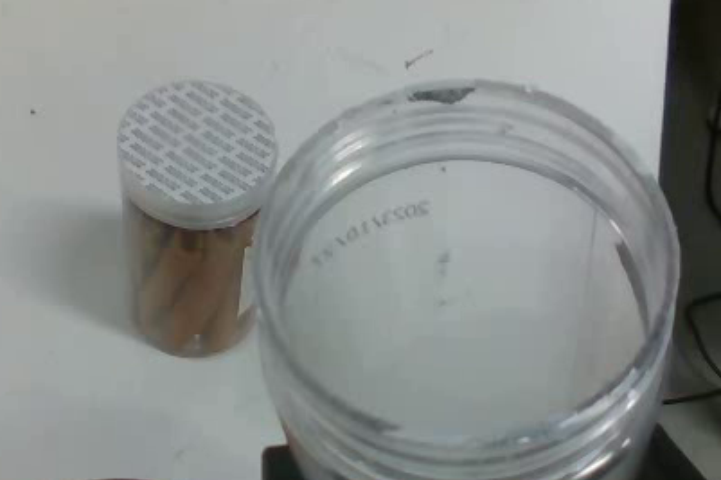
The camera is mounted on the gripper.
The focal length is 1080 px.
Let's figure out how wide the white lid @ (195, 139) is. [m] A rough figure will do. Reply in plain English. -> To grasp the white lid @ (195, 139), the gripper must open about 0.06 m.
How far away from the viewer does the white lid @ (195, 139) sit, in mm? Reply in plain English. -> From where the picture was taken, the white lid @ (195, 139) is about 429 mm away.
